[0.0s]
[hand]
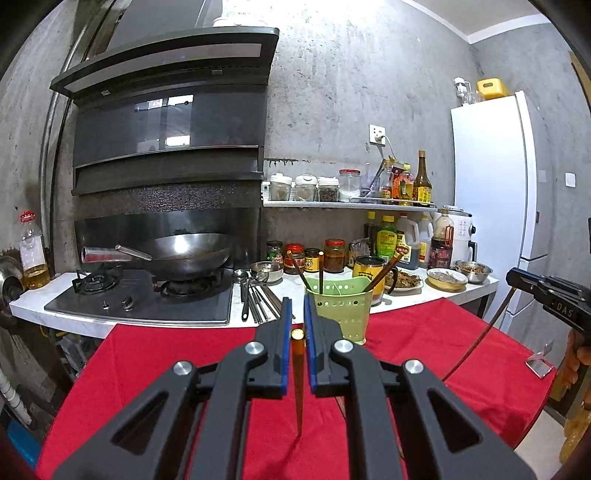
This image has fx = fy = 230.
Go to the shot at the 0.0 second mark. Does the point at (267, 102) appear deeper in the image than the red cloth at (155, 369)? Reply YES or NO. YES.
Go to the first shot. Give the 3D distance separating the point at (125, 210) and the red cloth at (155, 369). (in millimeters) Approximately 734 millimeters.
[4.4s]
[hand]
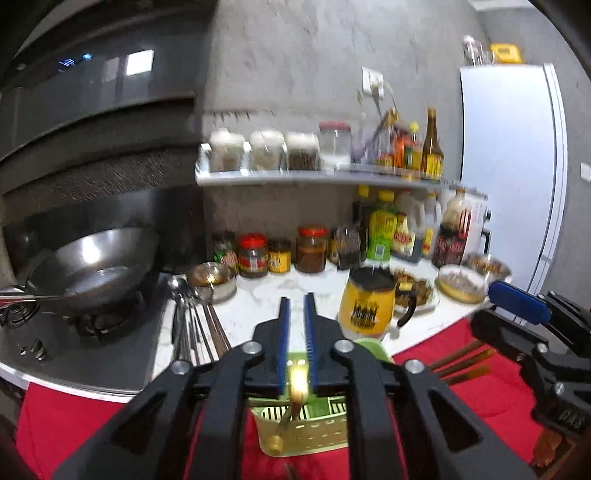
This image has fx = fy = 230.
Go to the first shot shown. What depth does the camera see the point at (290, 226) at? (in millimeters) Approximately 932 millimeters.
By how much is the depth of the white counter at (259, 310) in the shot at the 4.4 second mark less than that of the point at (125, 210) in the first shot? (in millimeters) 260 millimeters.
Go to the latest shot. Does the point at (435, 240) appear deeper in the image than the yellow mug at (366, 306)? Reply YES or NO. YES.
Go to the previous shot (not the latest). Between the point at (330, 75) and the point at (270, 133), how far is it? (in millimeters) Approximately 412 millimeters.
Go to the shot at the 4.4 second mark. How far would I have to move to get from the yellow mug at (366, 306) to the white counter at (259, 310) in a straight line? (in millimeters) Approximately 248 millimeters.
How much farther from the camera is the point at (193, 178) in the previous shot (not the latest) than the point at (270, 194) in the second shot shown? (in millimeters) 150 millimeters.
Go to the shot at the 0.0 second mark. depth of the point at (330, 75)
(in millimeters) Approximately 802 millimeters.
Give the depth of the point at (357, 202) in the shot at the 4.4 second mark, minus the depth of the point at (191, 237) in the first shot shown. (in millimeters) -109 millimeters.
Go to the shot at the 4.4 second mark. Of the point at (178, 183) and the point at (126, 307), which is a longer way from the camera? The point at (178, 183).
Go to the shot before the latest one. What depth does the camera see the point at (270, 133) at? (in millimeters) Approximately 826 millimeters.
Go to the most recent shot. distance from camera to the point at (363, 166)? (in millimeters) Approximately 559 millimeters.
